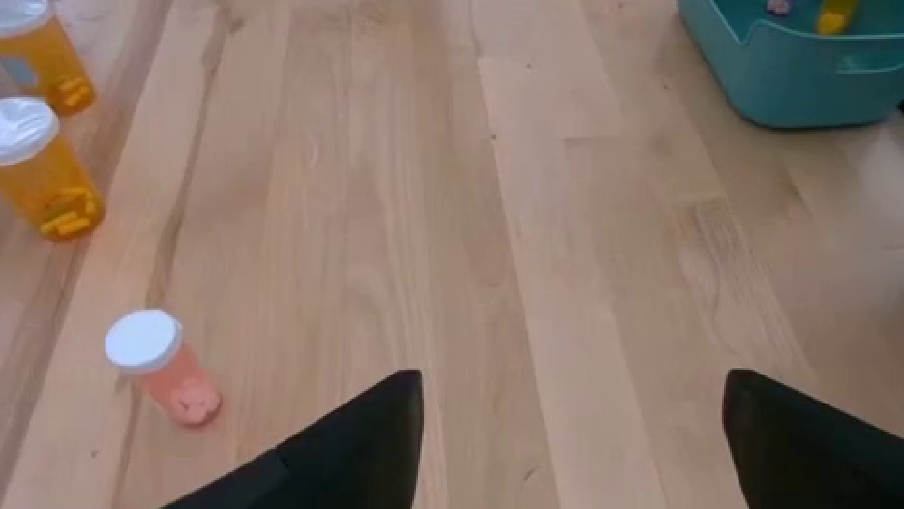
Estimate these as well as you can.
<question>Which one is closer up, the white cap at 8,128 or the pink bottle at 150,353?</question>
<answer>pink bottle</answer>
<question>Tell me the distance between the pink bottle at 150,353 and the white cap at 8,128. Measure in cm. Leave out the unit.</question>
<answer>16.3</answer>
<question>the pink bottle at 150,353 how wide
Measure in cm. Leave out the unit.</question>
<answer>2.4</answer>
